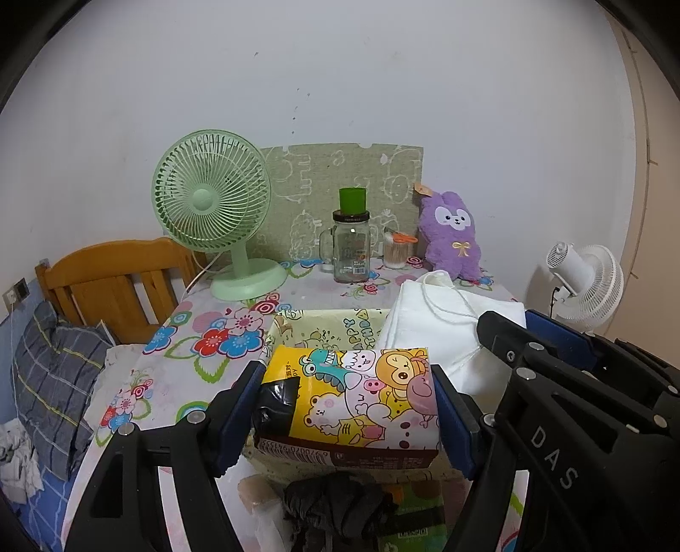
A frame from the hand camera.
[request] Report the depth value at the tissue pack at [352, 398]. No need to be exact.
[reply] Its depth is about 0.09 m.
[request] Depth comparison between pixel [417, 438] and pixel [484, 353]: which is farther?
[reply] I'd go with pixel [484, 353].
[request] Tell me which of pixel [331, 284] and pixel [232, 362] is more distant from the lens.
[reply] Pixel [331, 284] lies farther out.
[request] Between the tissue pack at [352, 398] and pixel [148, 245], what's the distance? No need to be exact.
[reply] My estimate is 0.72 m.
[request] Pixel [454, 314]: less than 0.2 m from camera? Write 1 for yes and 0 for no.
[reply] 1
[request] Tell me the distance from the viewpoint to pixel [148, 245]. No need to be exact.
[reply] Around 0.55 m.
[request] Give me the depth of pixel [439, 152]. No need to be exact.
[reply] Estimated at 0.53 m.
